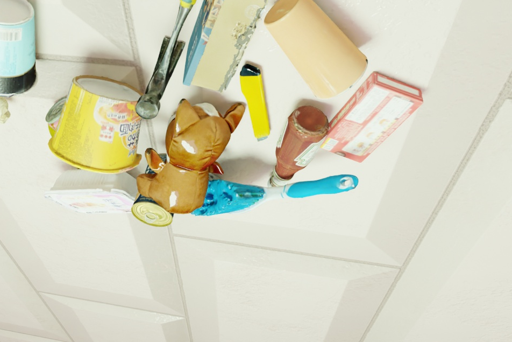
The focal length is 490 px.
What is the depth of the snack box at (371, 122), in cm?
71.4
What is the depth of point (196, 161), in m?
0.715
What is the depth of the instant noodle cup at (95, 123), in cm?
74.1
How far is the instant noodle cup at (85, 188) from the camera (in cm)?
95.6
